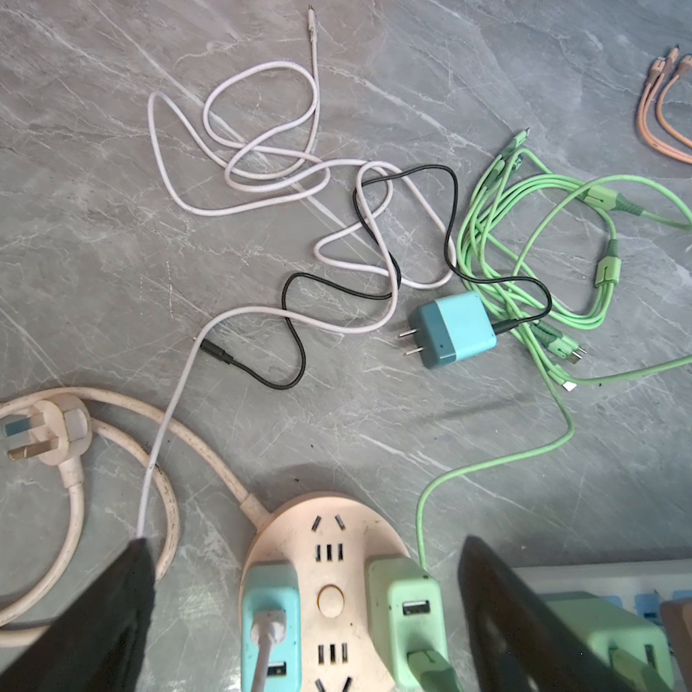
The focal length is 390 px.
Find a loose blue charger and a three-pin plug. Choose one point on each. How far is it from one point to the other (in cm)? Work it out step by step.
Loose blue charger: pixel (451, 329), depth: about 25.9 cm
Three-pin plug: pixel (50, 428), depth: about 22.0 cm
Difference in the image plane: about 24.7 cm
Depth difference = 25.9 - 22.0 = 3.9 cm
Distance = sqrt(difference in the image plane^2 + depth difference^2) = sqrt(24.7^2 + 3.9^2) = 25.0 cm
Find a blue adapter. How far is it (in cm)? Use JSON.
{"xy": [269, 604], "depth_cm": 16.7}
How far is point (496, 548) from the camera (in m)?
0.25
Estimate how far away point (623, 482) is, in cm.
27.1
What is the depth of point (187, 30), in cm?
33.7
